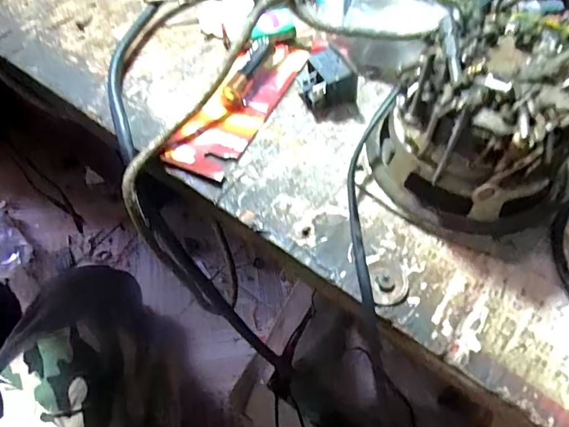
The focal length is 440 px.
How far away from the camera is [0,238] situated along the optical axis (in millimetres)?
1084

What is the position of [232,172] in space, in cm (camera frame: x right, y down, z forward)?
(-2.9, -2.3, 24.1)

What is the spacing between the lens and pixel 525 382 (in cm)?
18.7

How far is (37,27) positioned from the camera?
0.300 meters

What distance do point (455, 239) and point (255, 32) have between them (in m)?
0.177

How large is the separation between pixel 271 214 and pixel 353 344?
1.856 feet

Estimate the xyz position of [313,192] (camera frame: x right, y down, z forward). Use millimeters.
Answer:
(15, -11, 235)

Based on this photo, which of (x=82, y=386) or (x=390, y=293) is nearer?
(x=390, y=293)

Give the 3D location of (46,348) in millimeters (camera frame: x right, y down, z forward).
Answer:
(-262, 148, 476)

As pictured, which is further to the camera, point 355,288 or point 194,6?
point 194,6

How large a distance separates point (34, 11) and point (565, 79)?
0.347 metres

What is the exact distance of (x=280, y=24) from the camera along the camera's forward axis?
0.966 feet

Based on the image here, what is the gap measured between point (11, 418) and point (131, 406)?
29.3cm

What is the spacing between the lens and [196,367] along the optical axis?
104.1 cm

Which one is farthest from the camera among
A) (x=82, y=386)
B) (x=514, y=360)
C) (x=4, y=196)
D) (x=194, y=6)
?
(x=4, y=196)

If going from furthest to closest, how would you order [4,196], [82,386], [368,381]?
[4,196], [368,381], [82,386]

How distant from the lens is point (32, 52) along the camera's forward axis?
0.288m

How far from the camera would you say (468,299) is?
20.4 cm

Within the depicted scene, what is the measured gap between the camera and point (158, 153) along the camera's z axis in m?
0.242

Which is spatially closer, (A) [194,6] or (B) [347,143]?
(B) [347,143]

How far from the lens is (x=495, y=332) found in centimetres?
19.7

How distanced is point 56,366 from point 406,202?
1.398 ft

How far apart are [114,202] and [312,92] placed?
1.098m
